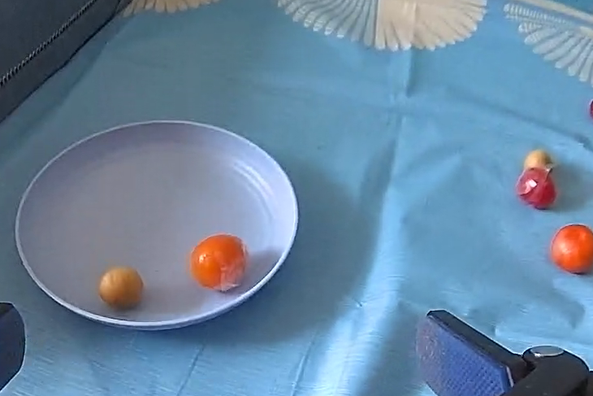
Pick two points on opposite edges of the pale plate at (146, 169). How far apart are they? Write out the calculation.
True size ≈ 19.8 cm
Edge pixels: (14, 225), (297, 225)
Size in the image = 297 − 14 = 283 px
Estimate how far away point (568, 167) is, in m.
0.470
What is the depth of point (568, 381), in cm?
7.8
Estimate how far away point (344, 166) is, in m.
0.490
